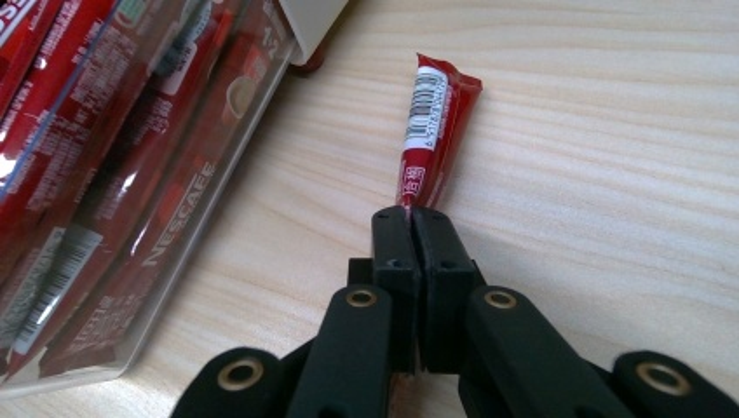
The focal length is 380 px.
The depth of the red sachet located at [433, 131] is 4.3 inches.
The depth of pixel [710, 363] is 3.9 inches.
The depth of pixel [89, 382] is 4.8 inches.
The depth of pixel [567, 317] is 4.3 inches.
